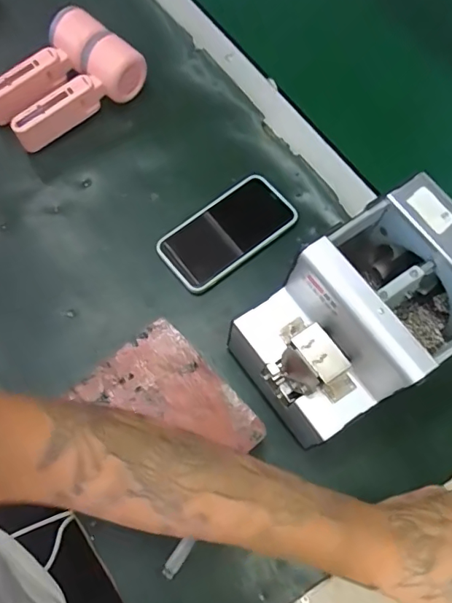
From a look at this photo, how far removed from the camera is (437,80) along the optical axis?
3.381 feet

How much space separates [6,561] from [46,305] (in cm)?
26.3

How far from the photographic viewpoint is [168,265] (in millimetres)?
508

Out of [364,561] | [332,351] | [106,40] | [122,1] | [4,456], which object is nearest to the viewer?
[4,456]

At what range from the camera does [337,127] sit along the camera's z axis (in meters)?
1.105

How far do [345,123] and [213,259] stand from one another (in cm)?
73.1

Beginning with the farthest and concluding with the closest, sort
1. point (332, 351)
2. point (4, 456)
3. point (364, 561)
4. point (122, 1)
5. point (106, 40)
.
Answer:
point (122, 1), point (106, 40), point (332, 351), point (364, 561), point (4, 456)

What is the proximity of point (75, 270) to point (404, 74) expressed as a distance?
0.833 meters

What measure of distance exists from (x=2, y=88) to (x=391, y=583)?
592 mm

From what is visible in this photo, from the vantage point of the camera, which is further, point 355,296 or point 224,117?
point 224,117

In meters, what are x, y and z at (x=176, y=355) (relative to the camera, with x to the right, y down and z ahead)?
(-0.046, 0.051, 0.434)

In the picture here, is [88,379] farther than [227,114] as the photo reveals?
No

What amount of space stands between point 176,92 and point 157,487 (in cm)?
46.6

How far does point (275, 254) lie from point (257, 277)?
3.2 centimetres

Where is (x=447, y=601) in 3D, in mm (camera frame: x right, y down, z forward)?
(142, 195, 311)

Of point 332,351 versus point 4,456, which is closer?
point 4,456

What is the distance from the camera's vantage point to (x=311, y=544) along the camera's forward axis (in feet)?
1.020

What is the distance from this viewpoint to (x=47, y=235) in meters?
0.518

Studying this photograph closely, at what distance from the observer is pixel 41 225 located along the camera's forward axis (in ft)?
1.711

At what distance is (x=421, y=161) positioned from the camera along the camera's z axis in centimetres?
120.0

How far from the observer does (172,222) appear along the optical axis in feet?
1.730

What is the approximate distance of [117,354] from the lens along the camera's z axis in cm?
43.1

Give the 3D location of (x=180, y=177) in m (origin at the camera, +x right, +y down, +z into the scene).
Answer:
(-0.054, -0.136, 0.549)
